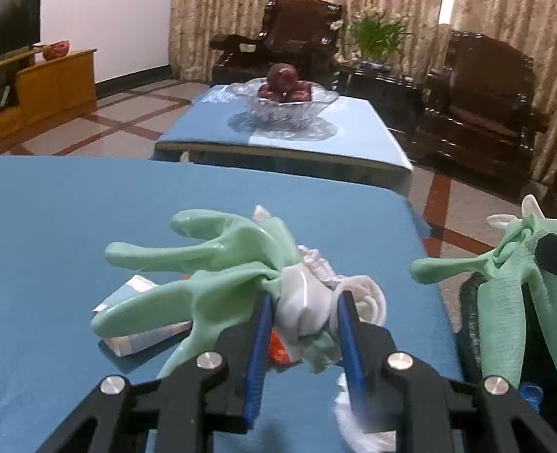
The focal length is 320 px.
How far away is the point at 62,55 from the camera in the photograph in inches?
79.99

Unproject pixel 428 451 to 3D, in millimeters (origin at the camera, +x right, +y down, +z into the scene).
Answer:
(28, 44, 46)

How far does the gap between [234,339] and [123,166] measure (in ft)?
1.855

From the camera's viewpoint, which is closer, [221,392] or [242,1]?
[221,392]

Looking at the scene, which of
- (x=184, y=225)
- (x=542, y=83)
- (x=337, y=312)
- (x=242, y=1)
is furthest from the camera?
(x=242, y=1)

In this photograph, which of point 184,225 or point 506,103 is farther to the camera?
point 506,103

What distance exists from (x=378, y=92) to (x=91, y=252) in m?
2.187

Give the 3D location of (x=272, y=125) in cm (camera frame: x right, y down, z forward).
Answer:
(-1.7, -24.1, 74.4)

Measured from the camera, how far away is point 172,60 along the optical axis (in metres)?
3.516

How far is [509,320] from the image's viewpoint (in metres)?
0.114

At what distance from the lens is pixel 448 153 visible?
1790 millimetres

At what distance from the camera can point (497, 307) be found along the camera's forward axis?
12.1cm

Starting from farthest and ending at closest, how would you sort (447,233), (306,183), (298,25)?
(298,25) > (447,233) > (306,183)

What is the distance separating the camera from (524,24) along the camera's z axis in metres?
1.595

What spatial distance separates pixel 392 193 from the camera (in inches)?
21.54

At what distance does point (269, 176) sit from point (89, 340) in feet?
1.296

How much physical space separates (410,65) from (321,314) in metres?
2.795

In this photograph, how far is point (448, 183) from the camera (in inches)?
69.05

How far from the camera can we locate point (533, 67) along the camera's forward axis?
1706mm

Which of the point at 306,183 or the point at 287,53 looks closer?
the point at 306,183

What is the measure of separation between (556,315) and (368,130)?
77.4 cm

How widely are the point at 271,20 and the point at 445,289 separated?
2.649 metres

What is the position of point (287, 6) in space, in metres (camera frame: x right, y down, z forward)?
(0.036, -1.973, 2.396)
